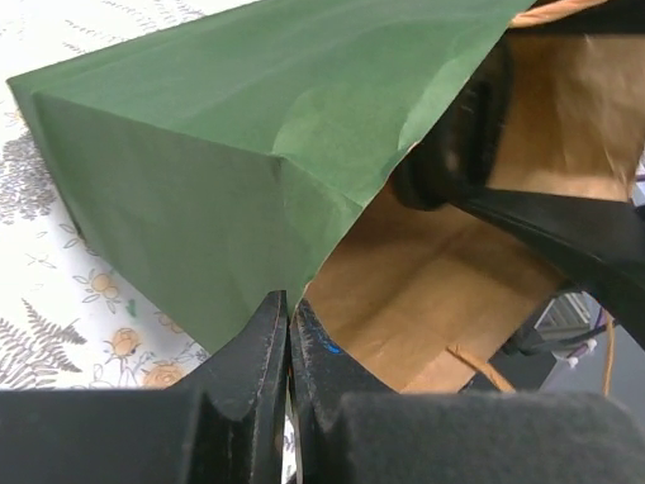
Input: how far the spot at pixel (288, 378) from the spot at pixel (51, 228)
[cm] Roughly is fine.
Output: 30 cm
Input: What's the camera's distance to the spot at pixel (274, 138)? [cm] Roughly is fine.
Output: 13 cm
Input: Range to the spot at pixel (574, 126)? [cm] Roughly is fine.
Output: 23 cm
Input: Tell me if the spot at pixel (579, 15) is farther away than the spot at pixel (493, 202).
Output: No
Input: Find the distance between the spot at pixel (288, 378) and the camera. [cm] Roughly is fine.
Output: 9 cm
